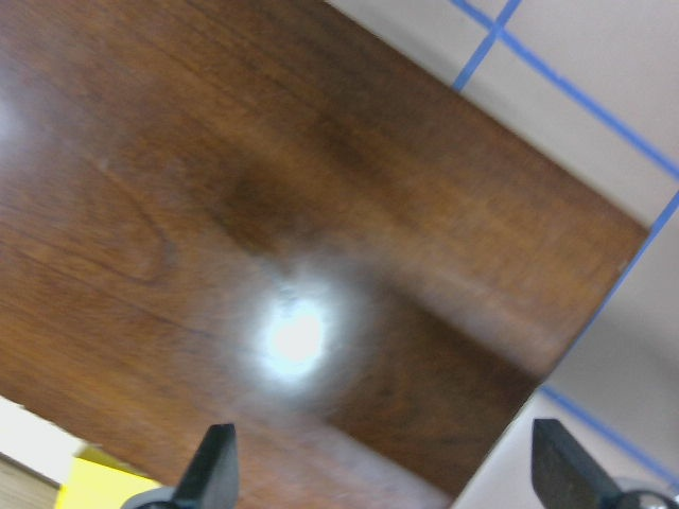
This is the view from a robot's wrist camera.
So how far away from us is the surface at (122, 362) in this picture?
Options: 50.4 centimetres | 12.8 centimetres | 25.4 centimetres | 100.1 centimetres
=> 25.4 centimetres
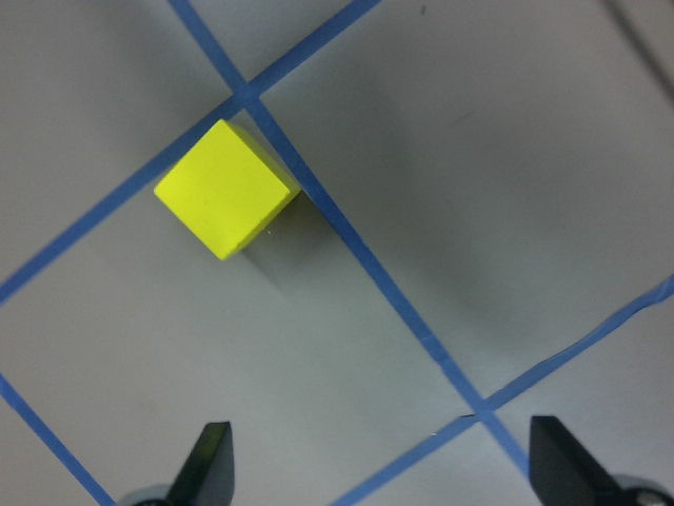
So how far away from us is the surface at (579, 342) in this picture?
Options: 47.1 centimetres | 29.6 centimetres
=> 29.6 centimetres
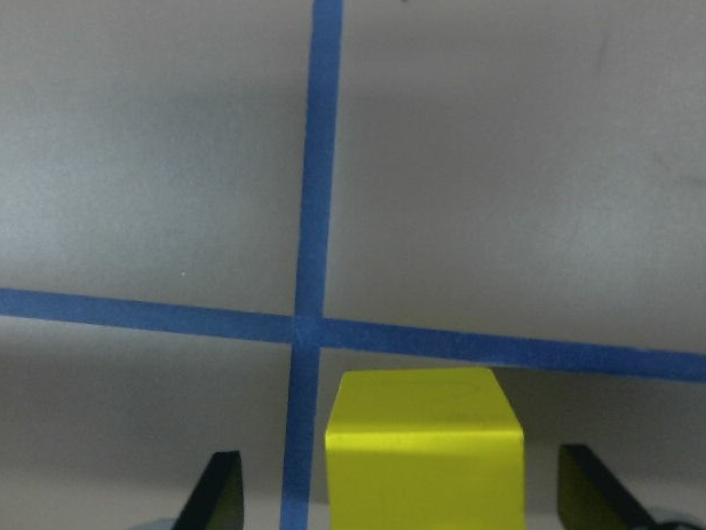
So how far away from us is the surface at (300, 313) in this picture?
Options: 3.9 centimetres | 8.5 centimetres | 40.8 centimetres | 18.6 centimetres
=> 18.6 centimetres
